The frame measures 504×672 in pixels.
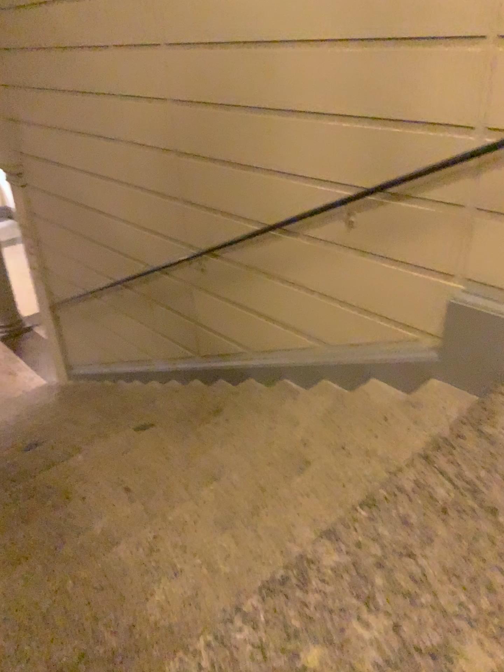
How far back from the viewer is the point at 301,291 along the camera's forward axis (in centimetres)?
315

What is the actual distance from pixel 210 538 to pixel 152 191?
8.71 feet

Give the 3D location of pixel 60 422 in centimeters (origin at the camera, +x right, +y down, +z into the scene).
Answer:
(-152, 75, 448)

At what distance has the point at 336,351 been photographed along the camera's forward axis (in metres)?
3.09

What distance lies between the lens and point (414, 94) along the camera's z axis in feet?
7.31

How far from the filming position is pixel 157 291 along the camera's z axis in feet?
14.4

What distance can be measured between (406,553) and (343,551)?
175 millimetres

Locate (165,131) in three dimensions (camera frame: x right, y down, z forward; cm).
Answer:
(-54, -125, 355)

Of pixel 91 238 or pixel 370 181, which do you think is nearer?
pixel 370 181

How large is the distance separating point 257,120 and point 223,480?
1823 mm

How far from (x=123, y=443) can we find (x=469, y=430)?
2.04 meters

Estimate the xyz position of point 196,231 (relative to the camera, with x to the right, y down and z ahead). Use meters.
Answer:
(-0.36, -0.64, 3.70)

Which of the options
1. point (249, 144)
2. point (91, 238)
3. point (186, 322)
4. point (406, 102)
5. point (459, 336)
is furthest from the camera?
point (91, 238)

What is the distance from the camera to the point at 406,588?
1478mm

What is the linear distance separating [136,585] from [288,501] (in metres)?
0.57

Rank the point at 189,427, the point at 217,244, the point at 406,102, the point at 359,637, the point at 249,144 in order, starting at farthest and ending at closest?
the point at 217,244, the point at 189,427, the point at 249,144, the point at 406,102, the point at 359,637

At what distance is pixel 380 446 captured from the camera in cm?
221

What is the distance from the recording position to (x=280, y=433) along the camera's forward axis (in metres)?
2.68

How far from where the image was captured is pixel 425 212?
2.39 meters

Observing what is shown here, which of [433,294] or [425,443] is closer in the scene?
[425,443]

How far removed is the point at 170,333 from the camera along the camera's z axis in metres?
4.47

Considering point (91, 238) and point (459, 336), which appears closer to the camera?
point (459, 336)

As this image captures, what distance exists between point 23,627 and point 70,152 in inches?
146
